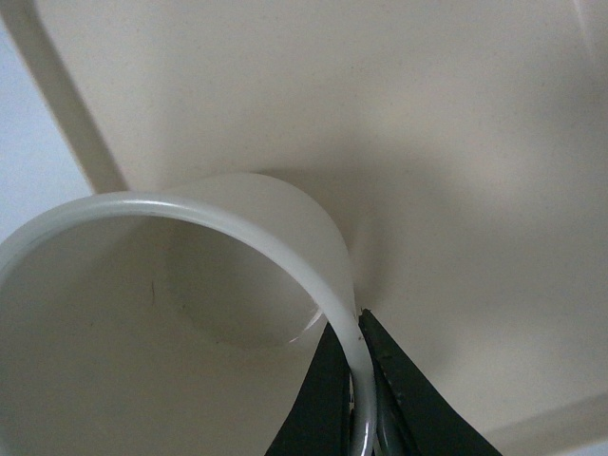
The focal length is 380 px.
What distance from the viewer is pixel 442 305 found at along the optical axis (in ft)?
0.561

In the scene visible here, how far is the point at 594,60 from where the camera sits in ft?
0.505

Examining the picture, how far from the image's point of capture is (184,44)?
0.153 m

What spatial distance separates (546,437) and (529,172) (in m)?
0.123

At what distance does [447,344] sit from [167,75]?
0.561 ft

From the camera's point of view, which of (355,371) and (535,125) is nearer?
(355,371)

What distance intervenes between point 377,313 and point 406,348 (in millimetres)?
22

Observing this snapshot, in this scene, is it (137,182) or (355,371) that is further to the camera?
(137,182)

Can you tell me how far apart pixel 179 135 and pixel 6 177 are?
81mm

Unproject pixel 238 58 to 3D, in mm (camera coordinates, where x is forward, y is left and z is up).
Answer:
(154, 27, 71)

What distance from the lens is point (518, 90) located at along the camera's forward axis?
0.157 m

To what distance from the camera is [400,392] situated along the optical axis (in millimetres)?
69

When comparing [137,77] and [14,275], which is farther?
[137,77]

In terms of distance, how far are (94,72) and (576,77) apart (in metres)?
0.200

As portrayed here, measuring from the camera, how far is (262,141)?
0.162 m

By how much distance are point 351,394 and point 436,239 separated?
104 millimetres

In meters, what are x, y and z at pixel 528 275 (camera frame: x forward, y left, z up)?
(0.168, -0.100, -0.019)

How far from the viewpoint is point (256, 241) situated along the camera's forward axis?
0.070 m

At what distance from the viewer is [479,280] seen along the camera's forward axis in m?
0.169

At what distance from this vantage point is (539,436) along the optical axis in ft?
0.572

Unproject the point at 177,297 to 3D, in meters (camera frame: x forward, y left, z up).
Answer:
(0.156, 0.053, -0.027)
